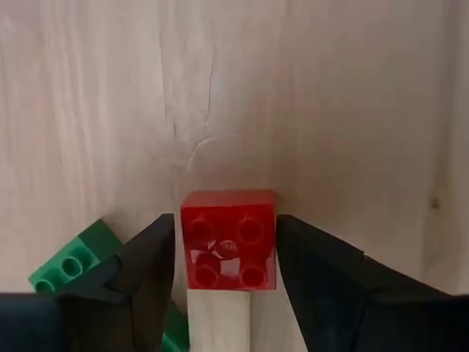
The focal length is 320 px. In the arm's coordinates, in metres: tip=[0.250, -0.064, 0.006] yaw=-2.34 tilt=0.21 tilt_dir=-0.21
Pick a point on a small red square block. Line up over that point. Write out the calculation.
Small red square block: at (229, 240)
Going straight down, the gripper lands at: (224, 234)
Error right in the image ≈ 0.001 m
Error up in the image ≈ 0.000 m
Image right, in the arm's axes = (cos(yaw), sin(yaw)) = (cos(-2.34), sin(-2.34)) = (-0.696, -0.718)
Image up, in the arm's axes = (-sin(yaw), cos(yaw)) = (0.718, -0.696)
Move = error right · image right + error up · image up = 0.001 · (-0.696, -0.718) + 0.000 · (0.718, -0.696) = (-0.001, -0.001) m
Target = tip + move = (0.250, -0.064) + (-0.001, -0.001) = (0.249, -0.065) m
Distance to move = √((-0.001)² + (-0.001)²) = 0.001 m
Lined up before the move (within 0.02 m)? 0.001 < 0.02, so yes
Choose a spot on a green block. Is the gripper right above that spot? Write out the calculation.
Green block: at (75, 264)
Going straight down, the gripper lands at: (224, 234)
Error right in the image ≈ -0.058 m
Error up in the image ≈ -0.015 m
Image right, in the arm's axes = (cos(yaw), sin(yaw)) = (cos(-2.34), sin(-2.34)) = (-0.696, -0.718)
Image up, in the arm's axes = (-sin(yaw), cos(yaw)) = (0.718, -0.696)
Move = error right · image right + error up · image up = -0.058 · (-0.696, -0.718) + (-0.015) · (0.718, -0.696) = (0.030, 0.052) m
Target = tip + move = (0.250, -0.064) + (0.030, 0.052) = (0.280, -0.012) m
Distance to move = √(0.030² + 0.052²) = 0.060 m
Lined up (within 0.02 m)? 0.060 ≥ 0.02, so no
